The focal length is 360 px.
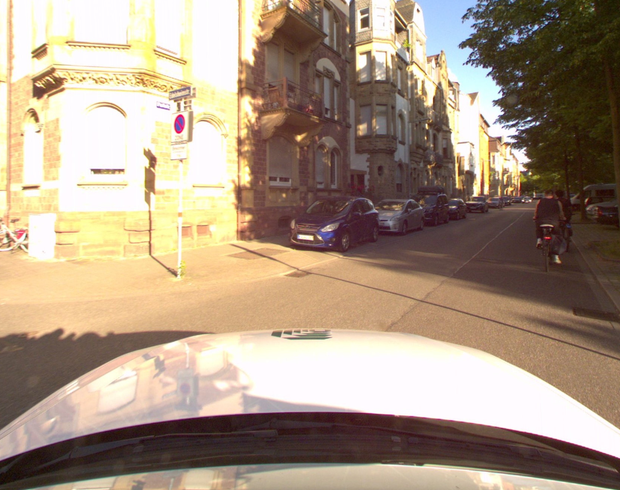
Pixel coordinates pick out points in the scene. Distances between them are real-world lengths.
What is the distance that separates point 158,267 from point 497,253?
9.23 metres

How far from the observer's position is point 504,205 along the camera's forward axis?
140 ft

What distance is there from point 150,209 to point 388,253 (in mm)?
6776

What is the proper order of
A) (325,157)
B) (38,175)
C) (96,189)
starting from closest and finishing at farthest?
1. (96,189)
2. (38,175)
3. (325,157)

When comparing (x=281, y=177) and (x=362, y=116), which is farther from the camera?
(x=362, y=116)

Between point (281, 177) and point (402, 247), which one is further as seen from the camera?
point (281, 177)

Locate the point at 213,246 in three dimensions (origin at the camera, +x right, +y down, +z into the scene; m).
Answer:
(-2.96, 0.03, 11.02)

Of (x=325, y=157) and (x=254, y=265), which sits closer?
(x=254, y=265)

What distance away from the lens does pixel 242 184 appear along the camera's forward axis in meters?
12.2

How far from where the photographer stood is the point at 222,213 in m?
11.6

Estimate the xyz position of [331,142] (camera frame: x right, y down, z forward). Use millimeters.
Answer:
(1044, -4963, 17432)

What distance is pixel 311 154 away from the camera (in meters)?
15.5

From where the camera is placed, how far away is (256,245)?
37.9ft

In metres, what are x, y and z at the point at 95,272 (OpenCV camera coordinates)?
(-4.39, 0.55, 7.43)

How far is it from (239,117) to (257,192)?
2.65 m

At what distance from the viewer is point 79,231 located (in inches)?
351

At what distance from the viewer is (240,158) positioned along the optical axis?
12000 mm

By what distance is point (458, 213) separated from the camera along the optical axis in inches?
1006

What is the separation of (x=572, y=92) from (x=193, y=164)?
43.8 feet

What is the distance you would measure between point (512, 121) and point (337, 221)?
52.7 ft

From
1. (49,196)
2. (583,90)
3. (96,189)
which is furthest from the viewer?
(583,90)

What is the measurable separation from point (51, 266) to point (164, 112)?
467cm

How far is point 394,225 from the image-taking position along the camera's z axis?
14.9 m
